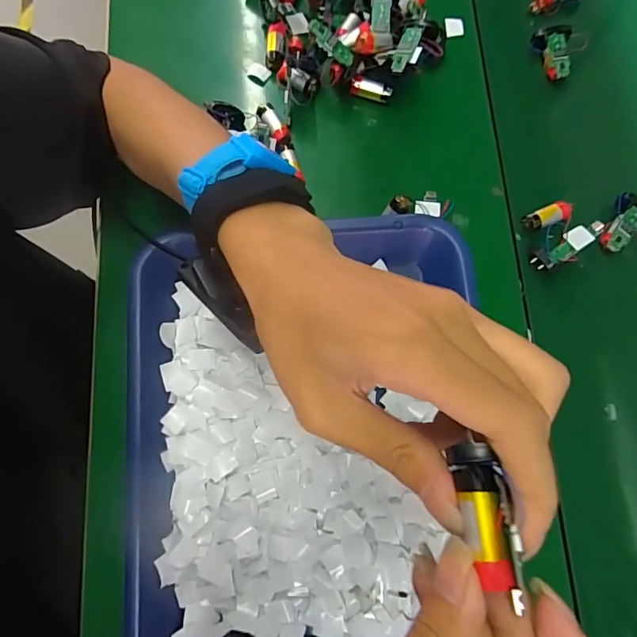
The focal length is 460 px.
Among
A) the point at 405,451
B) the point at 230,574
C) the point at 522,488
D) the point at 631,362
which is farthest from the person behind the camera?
the point at 631,362

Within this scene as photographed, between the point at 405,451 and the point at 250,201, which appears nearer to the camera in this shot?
the point at 405,451

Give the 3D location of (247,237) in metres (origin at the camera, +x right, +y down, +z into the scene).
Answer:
(-0.032, -0.037, 0.209)

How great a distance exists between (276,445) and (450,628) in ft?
0.669

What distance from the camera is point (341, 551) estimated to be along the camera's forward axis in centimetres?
31.3

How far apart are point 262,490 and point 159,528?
72 mm

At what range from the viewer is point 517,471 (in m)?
0.139

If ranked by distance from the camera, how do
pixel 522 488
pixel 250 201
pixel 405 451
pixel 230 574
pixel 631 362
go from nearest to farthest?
pixel 522 488, pixel 405 451, pixel 250 201, pixel 230 574, pixel 631 362

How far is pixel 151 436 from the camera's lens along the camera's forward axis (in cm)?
32.0

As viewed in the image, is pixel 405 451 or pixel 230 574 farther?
pixel 230 574

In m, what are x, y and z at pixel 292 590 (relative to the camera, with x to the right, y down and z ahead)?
(-0.017, 0.184, 0.310)

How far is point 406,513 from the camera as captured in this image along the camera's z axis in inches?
12.60

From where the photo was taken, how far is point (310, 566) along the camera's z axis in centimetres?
31.1

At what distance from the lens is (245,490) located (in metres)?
0.324

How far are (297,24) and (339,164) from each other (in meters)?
0.126

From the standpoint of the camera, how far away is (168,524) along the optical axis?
0.309 metres

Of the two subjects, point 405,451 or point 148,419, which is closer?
point 405,451

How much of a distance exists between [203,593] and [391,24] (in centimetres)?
47.7

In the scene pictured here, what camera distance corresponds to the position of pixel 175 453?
0.320 metres

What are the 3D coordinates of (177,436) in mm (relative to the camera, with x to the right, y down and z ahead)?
(-99, 83, 323)

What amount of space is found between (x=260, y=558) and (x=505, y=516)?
219 mm

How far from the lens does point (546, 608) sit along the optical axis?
5.29 inches

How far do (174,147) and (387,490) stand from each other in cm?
26.5
